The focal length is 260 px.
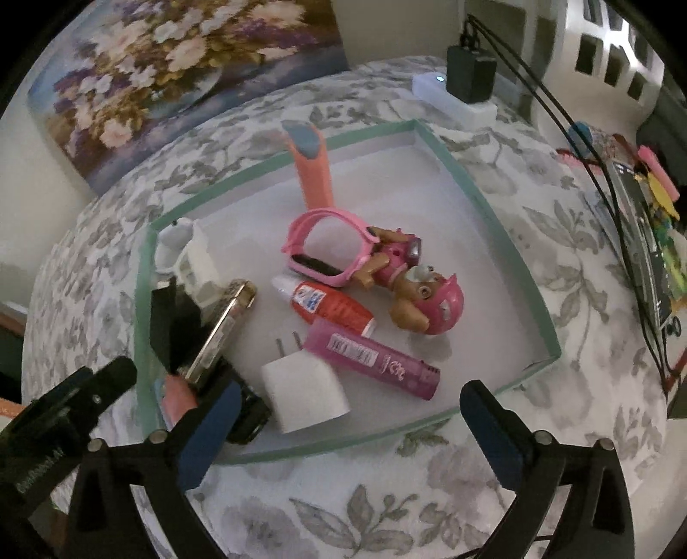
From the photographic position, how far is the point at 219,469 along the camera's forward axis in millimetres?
153

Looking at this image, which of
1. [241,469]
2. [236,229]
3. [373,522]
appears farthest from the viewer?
[236,229]

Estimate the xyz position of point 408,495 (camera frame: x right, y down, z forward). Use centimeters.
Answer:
(3.8, 12.1, 13.2)

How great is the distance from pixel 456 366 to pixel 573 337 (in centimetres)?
10.3

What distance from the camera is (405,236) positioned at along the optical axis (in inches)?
6.57

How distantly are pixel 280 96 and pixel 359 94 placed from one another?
0.437 ft

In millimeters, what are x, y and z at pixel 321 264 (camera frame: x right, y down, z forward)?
(-18, -26, 177)

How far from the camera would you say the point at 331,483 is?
0.14m

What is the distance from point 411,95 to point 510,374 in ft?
1.12

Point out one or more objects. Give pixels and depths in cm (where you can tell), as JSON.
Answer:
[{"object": "black adapter", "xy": [470, 78]}, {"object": "white power strip", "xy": [455, 99], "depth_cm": 21.4}, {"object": "pink tube", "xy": [374, 357], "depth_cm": 14.0}, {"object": "orange-and-blue case", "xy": [311, 168], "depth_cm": 15.8}, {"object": "white charger plug", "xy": [305, 396], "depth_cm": 13.6}]

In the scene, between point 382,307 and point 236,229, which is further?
point 236,229

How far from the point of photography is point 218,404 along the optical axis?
83mm

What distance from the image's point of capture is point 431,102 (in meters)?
0.25

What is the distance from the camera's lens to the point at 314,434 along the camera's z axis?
0.506ft

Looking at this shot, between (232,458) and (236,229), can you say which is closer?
(232,458)

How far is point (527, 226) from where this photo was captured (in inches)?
7.08

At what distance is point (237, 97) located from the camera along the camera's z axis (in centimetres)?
32.1

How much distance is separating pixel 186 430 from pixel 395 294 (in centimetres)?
12.4
